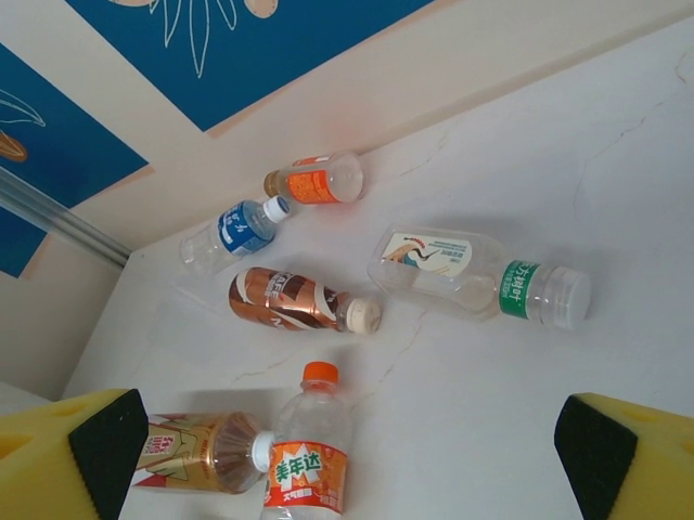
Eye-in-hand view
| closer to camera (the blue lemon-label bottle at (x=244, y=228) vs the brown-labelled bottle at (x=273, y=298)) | brown-labelled bottle |
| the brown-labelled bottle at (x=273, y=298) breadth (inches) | 2 |
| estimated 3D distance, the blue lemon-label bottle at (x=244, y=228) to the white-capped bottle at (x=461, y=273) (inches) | 12 |
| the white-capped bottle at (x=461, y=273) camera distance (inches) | 12 |
